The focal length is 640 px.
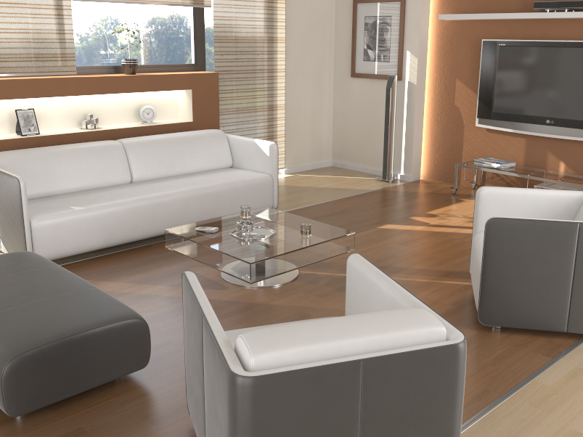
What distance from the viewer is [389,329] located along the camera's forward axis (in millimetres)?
1949

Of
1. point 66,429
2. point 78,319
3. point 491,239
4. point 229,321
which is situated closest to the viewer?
point 66,429

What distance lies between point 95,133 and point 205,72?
1298mm

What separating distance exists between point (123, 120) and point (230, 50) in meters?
1.35

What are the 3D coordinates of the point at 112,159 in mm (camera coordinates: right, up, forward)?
(-1448, 479, 5223)

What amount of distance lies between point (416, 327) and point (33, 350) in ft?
5.18

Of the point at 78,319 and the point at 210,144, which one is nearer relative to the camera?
the point at 78,319

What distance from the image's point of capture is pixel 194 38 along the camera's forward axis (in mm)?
6571

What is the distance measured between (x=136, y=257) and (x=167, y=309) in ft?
3.28

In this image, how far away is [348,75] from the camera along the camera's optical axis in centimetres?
757

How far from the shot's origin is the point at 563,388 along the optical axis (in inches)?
117

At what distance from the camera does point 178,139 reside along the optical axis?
5.68m

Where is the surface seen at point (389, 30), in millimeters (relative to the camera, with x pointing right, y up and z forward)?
(1079, 2075, 7015)

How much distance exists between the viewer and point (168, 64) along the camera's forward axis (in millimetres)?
6452

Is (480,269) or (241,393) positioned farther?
(480,269)

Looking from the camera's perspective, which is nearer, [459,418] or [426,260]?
[459,418]

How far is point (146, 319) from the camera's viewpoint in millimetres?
3662

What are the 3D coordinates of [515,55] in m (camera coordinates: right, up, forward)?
(2.18, 1.59, 6.18)

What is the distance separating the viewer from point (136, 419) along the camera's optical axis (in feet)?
8.92

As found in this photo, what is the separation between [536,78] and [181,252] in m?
3.89

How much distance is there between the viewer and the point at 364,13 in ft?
23.7

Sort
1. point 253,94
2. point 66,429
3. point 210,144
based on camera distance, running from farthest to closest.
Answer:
point 253,94 → point 210,144 → point 66,429

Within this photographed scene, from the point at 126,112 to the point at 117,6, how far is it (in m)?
0.98
